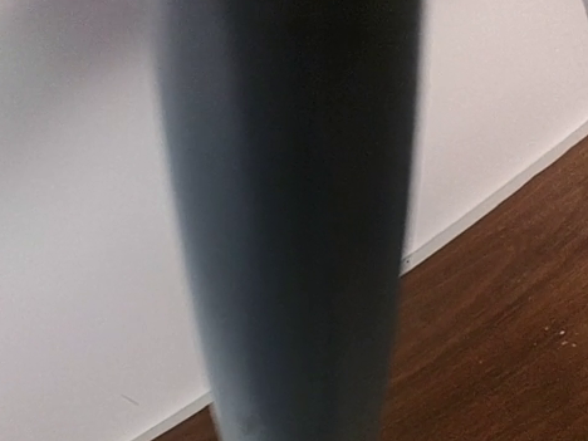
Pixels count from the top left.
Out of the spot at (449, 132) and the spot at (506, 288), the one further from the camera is the spot at (449, 132).
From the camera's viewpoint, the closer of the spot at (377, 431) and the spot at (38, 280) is the spot at (377, 431).
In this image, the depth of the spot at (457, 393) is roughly 24.9 cm.
